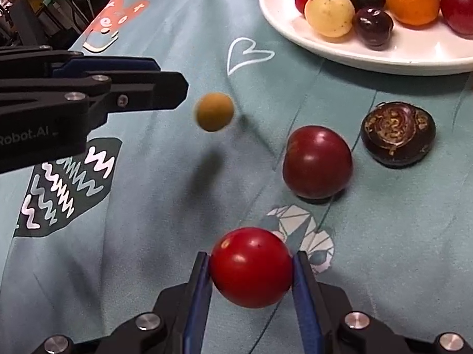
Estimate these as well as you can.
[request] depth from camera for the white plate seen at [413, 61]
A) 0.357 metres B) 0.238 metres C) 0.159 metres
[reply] C
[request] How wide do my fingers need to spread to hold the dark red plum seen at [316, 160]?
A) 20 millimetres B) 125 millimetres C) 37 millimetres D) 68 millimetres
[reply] C
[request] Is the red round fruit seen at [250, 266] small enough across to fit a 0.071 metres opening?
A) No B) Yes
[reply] B
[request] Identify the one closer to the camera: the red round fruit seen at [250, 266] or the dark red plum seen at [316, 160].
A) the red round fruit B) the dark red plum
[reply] A
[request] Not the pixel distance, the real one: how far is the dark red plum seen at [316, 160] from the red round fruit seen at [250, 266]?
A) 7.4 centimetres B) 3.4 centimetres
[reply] A
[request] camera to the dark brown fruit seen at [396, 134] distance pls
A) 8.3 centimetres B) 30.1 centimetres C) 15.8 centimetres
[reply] C
